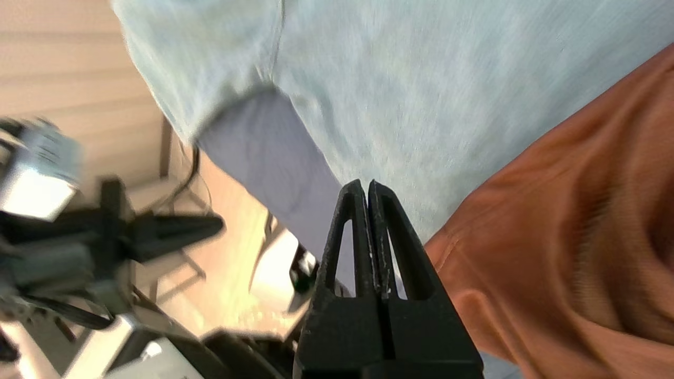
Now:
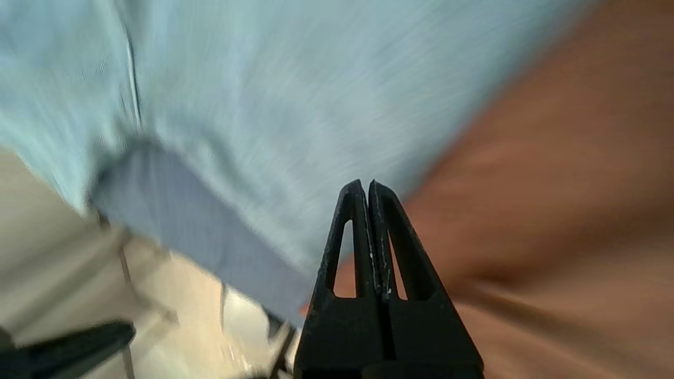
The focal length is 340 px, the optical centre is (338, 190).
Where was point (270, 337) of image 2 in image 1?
[291, 311]
